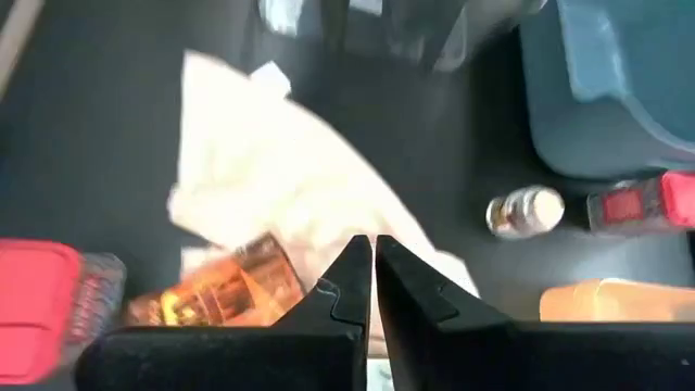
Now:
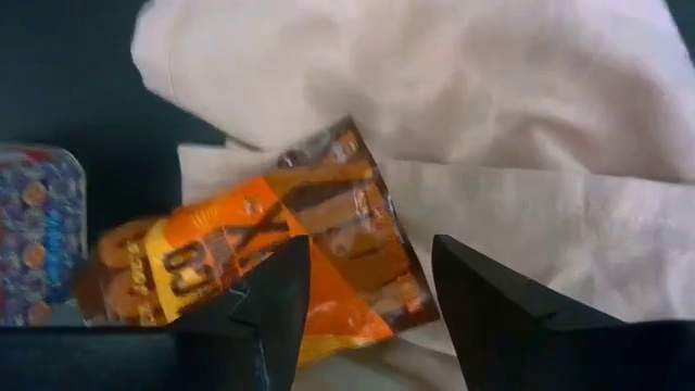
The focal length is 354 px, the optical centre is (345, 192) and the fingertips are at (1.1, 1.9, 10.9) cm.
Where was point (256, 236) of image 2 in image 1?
[226, 287]
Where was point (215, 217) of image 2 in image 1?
[204, 280]
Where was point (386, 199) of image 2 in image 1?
[291, 267]
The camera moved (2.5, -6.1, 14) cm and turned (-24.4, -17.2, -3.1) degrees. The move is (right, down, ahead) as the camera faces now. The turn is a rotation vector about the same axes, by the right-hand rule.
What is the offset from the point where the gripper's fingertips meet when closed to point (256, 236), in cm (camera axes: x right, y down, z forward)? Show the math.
Same point in image 1: (226, 287)
Lens distortion: small
Without the rotation = (226, 287) rotated by (24.4, 17.2, 3.1) degrees = (338, 128)
Shift in y = 128 - 236 = -108 px
Pixels from centre = 128 - 192 = -64 px
Depth = (focal length * move down - pixels from centre * move ahead) / shift = (354 * (-6.1) - (-64) * 14) / (-108) = (-2159.4 - (-896)) / (-108) = -1263.4 / (-108) = 11.7 cm
Right of the camera = (x - centre x) * depth / focal length = (256 - 345) * 11.7 / 354 = -2.9 cm
Down from the camera = (y - centre y) * depth / focal length = (236 - 192) * 11.7 / 354 = 1.5 cm
Offset = (right, down, depth) - fingertips = (-2.9, 1.5, 11.7) - (1.1, 1.9, 10.9) = (-4.0, -0.4, 0.8) cm
If I closed now, would that point be between the fingertips? maybe
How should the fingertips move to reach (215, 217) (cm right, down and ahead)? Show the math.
Same point in image 1: (204, 280)
Lens distortion: small
Without the rotation = (204, 280) rotated by (24.4, 17.2, 3.1) degrees = (319, 121)
Shift in x = 319 - 215 = 104 px
Pixels from centre = 319 - 345 = -26 px
Depth = (focal length * move right - pixels from centre * move ahead) / shift = (354 * 2.5 - (-26) * 14) / 104 = (885 - (-364)) / 104 = 1249 / 104 = 12.0 cm
Right of the camera = (x - centre x) * depth / focal length = (215 - 345) * 12.0 / 354 = -4.4 cm
Down from the camera = (y - centre y) * depth / focal length = (217 - 192) * 12.0 / 354 = 0.8 cm
Offset = (right, down, depth) - fingertips = (-4.4, 0.8, 12.0) - (1.1, 1.9, 10.9) = (-5.5, -1.1, 1.1) cm
If I closed now, would that point be between the fingertips? no
